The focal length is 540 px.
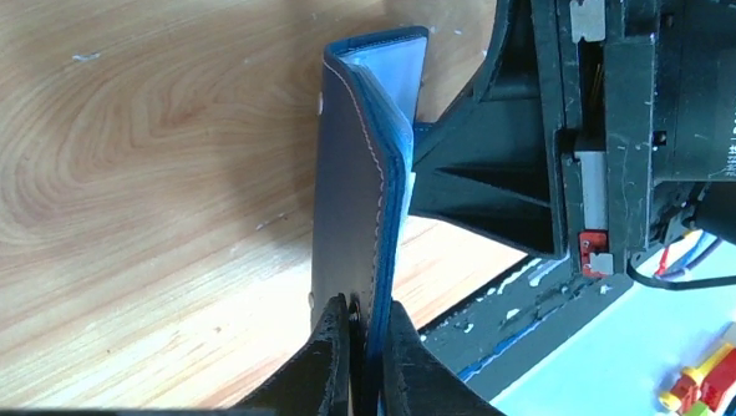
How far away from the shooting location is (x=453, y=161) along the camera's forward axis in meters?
0.19

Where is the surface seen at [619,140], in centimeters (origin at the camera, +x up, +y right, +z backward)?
(1.6, 6.2, -13.2)

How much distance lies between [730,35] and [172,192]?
16.7 centimetres

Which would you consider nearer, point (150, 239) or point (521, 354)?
point (150, 239)

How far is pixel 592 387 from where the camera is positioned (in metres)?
0.54

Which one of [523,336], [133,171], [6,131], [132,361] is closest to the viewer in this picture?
[6,131]

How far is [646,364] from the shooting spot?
61.8 centimetres

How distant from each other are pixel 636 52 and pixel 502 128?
0.06 metres

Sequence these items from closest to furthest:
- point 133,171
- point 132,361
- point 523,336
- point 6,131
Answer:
point 6,131 → point 133,171 → point 132,361 → point 523,336

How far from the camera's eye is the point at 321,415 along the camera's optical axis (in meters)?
0.07

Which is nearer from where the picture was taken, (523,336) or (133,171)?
(133,171)

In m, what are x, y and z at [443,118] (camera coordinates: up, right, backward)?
(0.029, 0.025, -0.180)

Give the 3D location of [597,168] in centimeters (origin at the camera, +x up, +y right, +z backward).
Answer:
(1.0, 6.2, -14.5)

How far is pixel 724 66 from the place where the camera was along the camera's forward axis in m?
0.12

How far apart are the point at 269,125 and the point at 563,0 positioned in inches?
4.32

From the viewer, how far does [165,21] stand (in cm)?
16.4

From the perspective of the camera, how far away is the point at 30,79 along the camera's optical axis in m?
0.15

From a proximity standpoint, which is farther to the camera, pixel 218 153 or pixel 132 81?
pixel 218 153

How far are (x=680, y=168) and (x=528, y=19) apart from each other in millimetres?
57

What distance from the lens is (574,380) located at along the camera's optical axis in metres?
0.50

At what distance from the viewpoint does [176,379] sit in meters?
0.22

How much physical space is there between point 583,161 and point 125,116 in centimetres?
13.6
